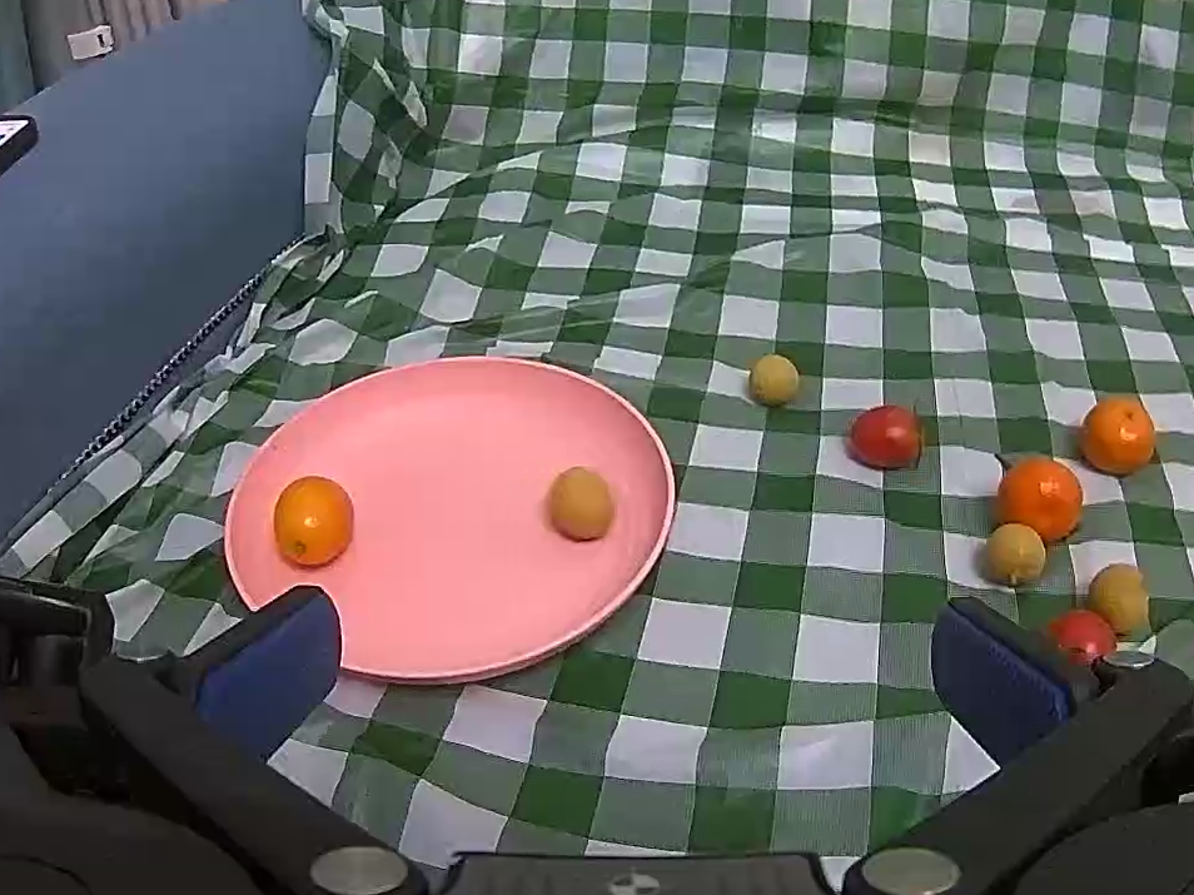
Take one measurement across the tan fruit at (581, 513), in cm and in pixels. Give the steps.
Physical size ≈ 3.4 cm
Opposite edges: (575, 467), (586, 541)
Size in pixels = √((586 − 575)² + (541 − 467)²) = 75 px
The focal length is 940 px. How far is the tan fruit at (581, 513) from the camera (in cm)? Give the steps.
Depth = focal length × physical size ÷ size in pixels = 940 × 3.4 ÷ 75 = 42.6 cm
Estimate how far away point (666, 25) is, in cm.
70.4
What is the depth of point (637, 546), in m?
0.398
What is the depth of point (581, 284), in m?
0.586
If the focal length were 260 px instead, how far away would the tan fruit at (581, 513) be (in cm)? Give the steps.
Depth = focal length × physical size ÷ size in pixels = 260 × 3.4 ÷ 75 = 11.8 cm
